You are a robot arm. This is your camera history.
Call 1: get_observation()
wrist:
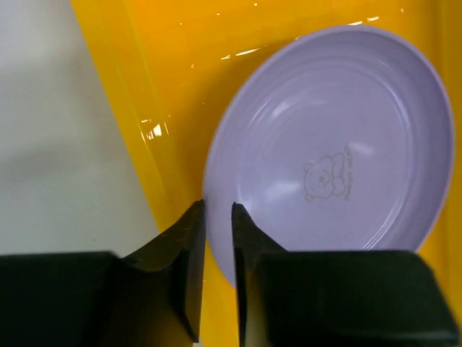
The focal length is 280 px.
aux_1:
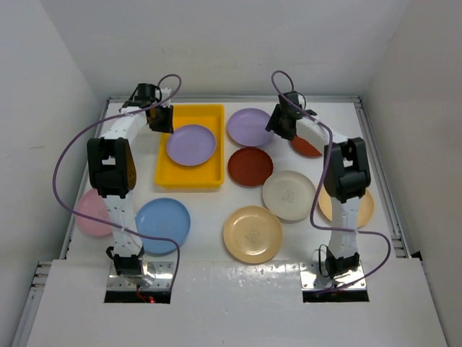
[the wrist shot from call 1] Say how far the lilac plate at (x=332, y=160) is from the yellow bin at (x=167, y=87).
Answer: 126 mm
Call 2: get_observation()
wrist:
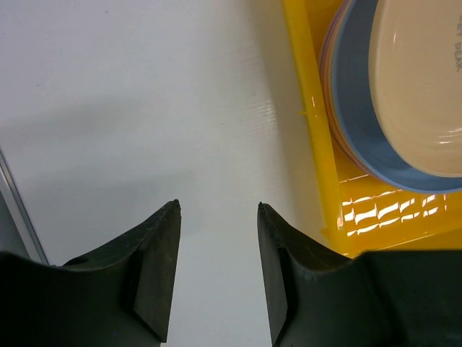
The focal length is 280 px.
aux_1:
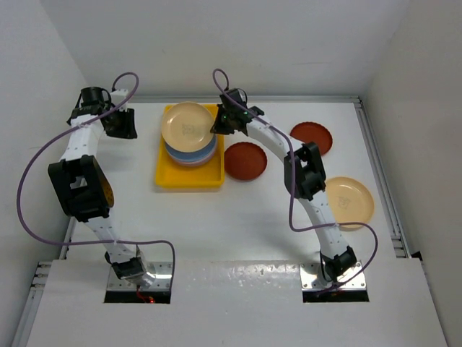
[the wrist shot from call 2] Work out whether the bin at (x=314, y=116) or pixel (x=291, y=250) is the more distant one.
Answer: the bin at (x=314, y=116)
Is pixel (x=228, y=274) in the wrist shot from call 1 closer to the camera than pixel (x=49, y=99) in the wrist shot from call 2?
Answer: yes
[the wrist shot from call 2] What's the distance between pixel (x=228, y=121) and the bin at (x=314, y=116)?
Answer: 86 mm
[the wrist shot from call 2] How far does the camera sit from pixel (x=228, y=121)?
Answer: 275 mm
